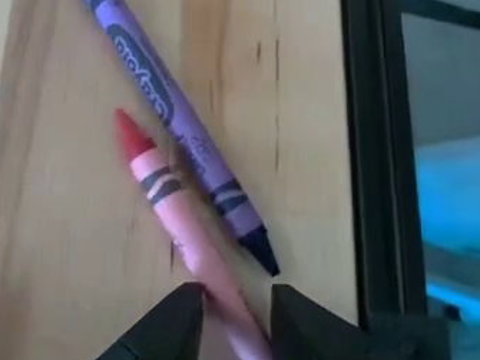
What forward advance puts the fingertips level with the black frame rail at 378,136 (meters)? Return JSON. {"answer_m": 0.035}
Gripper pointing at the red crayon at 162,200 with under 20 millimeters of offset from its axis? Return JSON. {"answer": false}
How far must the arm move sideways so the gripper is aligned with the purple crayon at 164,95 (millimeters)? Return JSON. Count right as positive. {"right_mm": -18}
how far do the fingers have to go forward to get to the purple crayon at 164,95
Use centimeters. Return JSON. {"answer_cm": 1.9}
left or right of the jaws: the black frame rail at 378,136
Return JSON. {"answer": "right"}
